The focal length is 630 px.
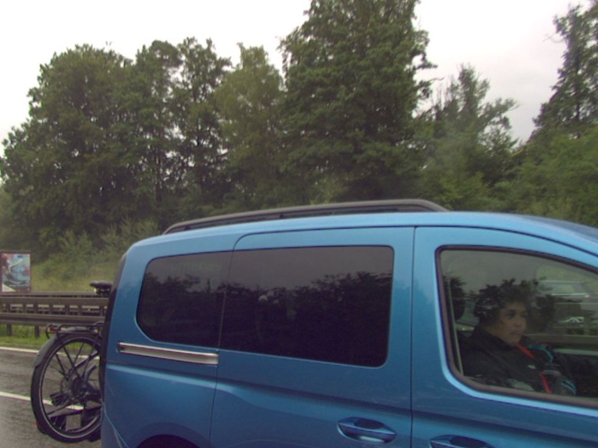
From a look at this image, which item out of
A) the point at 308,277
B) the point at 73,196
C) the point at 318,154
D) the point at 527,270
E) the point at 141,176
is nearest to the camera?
the point at 527,270

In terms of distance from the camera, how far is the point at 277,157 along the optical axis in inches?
2196

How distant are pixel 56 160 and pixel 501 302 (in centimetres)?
6689

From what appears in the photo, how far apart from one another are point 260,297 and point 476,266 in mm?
986

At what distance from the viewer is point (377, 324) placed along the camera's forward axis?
2.52 m

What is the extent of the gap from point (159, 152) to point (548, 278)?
62.2 metres

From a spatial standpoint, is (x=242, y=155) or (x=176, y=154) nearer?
(x=242, y=155)

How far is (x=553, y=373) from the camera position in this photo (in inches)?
137

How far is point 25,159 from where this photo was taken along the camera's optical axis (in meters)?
65.9

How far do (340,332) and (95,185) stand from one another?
209 feet

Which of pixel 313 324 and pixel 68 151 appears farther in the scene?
pixel 68 151

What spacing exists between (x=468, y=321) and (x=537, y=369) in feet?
4.28

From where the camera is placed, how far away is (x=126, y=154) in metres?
65.9

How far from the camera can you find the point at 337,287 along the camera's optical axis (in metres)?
2.67

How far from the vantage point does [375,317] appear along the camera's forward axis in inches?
100

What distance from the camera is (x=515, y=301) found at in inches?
90.6

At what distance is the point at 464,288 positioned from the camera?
8.14 feet

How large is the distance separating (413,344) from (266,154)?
54.6 metres

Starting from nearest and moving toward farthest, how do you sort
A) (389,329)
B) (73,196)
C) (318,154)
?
(389,329) → (318,154) → (73,196)

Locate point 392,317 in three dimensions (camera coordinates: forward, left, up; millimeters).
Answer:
(2603, -365, -367)

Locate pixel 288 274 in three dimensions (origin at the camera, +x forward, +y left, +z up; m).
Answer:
(2.78, 0.05, -0.21)

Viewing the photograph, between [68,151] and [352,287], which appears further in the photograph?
[68,151]

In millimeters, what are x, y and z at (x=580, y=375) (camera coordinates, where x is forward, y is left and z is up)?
(3398, -1375, -742)
